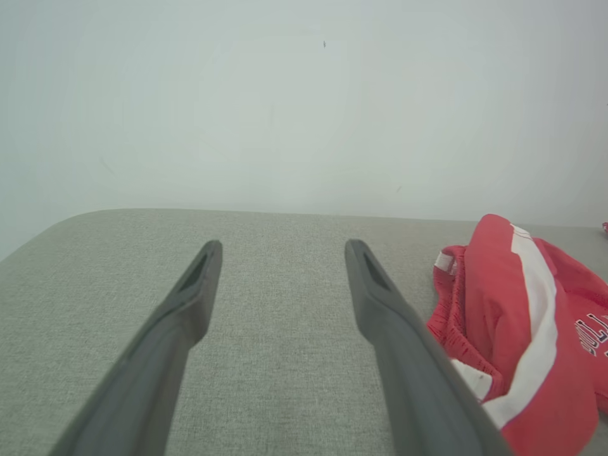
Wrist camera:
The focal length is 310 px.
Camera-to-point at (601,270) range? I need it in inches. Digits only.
15.5
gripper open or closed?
The gripper is open, with a clear gap between its fingers.
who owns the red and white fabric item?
Can't tell from the photo.
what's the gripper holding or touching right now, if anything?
The gripper isn't holding anything.
